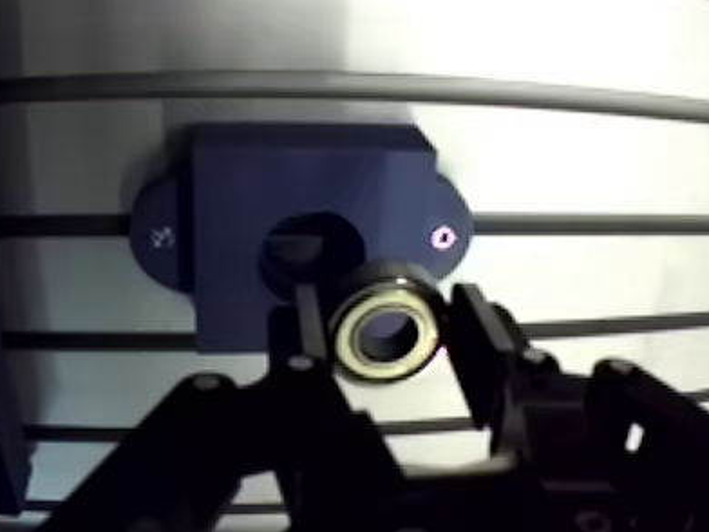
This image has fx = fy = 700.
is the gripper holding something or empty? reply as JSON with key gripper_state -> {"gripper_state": "holding"}
How far from the camera would you say the blue housing at (245, 241) is (cm)? Answer in a sentence. -> It's roughly 21.4 cm from the lens.
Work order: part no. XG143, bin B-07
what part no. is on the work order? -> XG143
More than 11 cm between the camera and the small metal bearing at (387, 332)? Write 1 for yes and 0 for no. -> 1
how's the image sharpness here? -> soft, a bit blurry
Is pixel (353, 221) at a shallower depth than pixel (597, 203)? Write 1 for yes and 0 for no. -> 1
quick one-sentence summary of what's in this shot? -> A dark gripper holds a round metal bearing in front of a dark blue block with a round hole, with dark horizontal bars and a pale surface behind.
